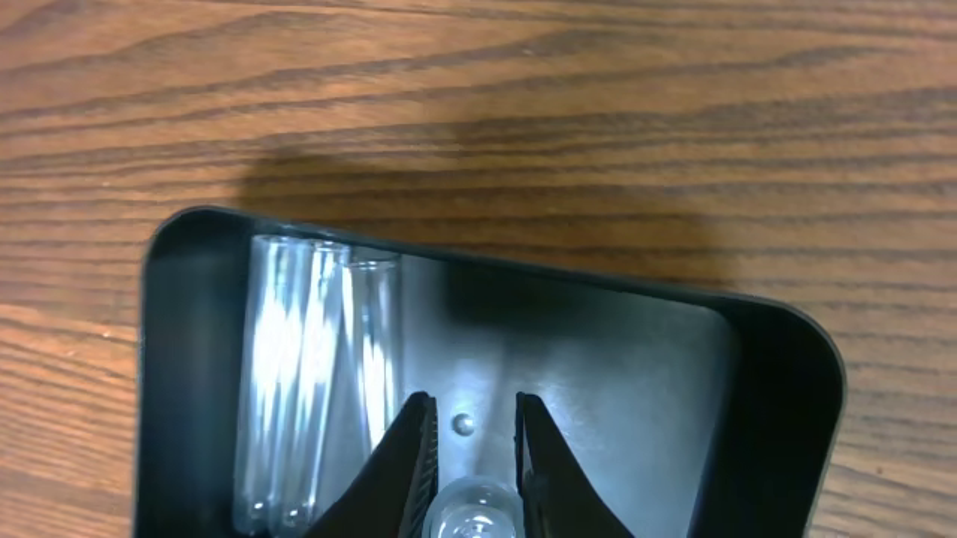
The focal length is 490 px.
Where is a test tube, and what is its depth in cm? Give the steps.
Pixel: (374, 329)
Edges: (348, 354), (400, 353)
Size in the image = √((400 − 348)² + (354 − 353)²) = 52 px
Real size ≈ 1.9 cm
Depth = focal length × real size / size in the image = 490 × 1.9 / 52 = 17.9 cm
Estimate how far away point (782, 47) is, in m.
0.15
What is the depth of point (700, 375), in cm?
15.8
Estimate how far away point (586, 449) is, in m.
0.17
